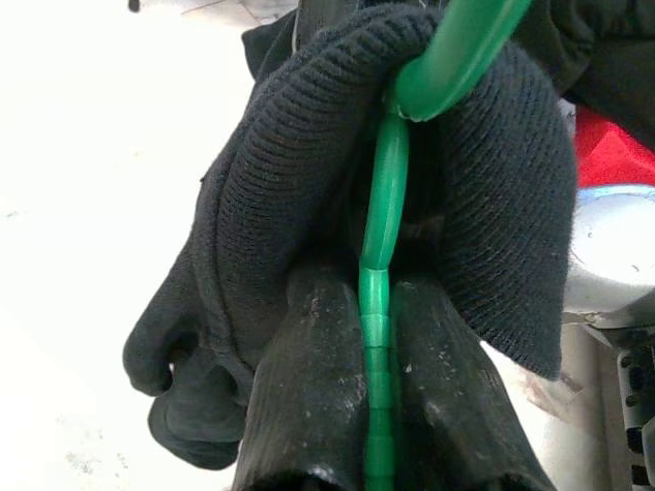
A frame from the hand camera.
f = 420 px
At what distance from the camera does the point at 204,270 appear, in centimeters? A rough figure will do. 10
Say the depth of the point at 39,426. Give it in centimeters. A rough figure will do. 63
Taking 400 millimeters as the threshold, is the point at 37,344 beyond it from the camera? yes
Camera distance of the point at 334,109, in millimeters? 66
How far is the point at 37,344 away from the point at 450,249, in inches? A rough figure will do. 31
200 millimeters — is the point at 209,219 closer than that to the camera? yes
